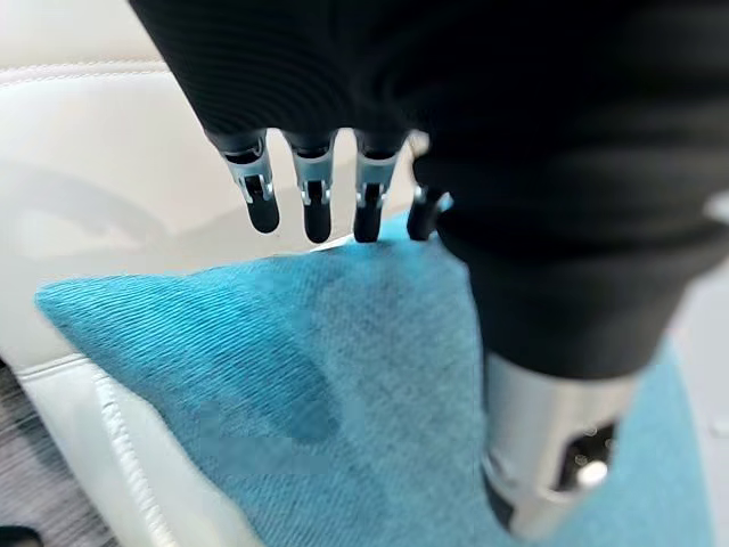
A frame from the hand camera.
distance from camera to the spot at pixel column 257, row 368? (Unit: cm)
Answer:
Roughly 16.7 cm from the viewpoint.
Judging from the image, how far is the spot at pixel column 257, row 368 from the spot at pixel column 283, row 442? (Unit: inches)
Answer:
Just about 1.5 in.
